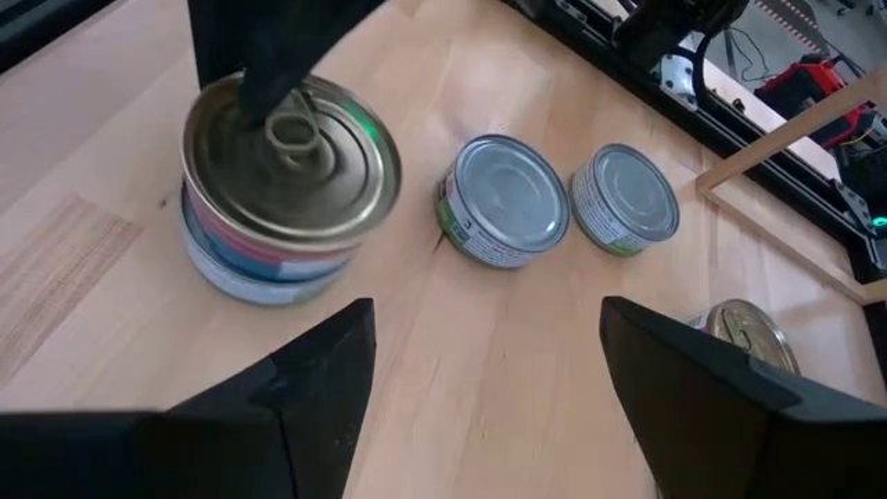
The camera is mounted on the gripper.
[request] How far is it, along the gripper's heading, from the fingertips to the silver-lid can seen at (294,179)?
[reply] Approximately 0.08 meters.
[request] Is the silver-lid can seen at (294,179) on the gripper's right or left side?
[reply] Left.
